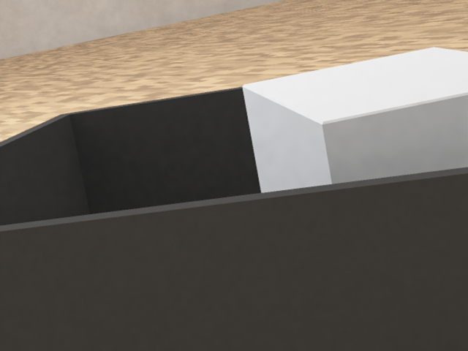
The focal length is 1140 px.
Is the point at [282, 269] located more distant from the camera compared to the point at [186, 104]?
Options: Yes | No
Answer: No
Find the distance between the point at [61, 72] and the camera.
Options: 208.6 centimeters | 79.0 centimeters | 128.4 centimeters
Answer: 208.6 centimeters
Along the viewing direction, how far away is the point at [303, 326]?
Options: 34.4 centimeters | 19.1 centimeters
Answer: 34.4 centimeters
